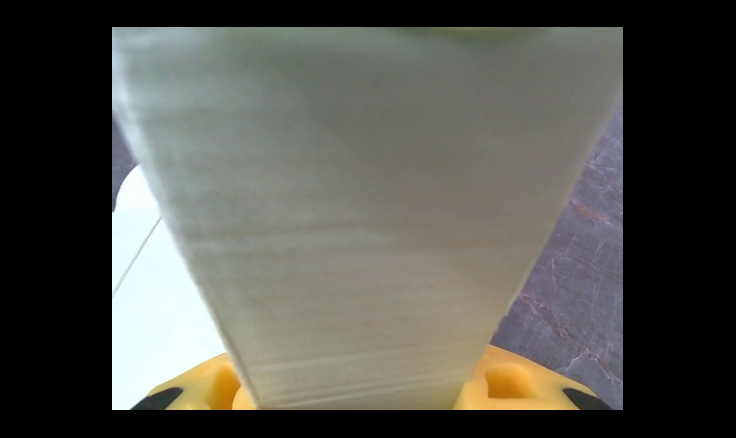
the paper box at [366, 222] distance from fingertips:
2.4in
